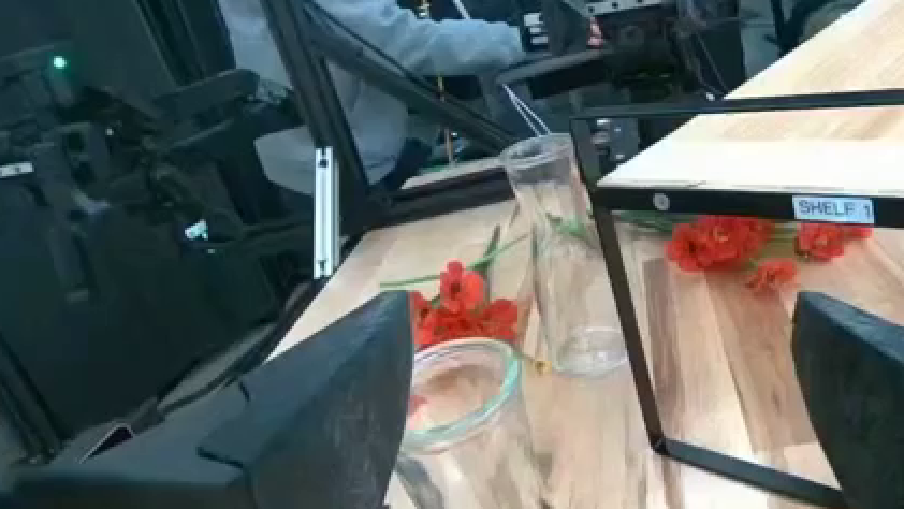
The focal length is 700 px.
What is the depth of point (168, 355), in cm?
252.7
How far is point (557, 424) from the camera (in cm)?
39.5
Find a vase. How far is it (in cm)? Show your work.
Pixel: (580, 325)
Edge pixels: (536, 137), (590, 374)
Apparent span = √((590 − 536)² + (374 − 137)²) = 243 px
Physical span ≈ 15.2 cm
Depth = focal length × physical span / apparent span = 700 × 15.2 / 243 = 43.8 cm
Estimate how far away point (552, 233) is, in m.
0.421
